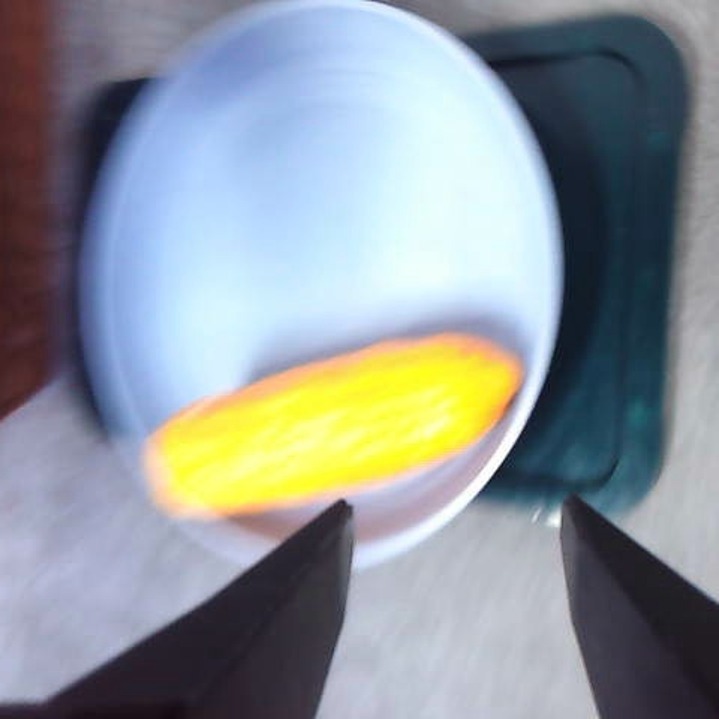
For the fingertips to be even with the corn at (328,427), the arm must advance 0.09 m.
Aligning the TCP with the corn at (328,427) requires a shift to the left.
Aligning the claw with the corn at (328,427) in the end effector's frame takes 0.04 m to the left and 0.03 m down.
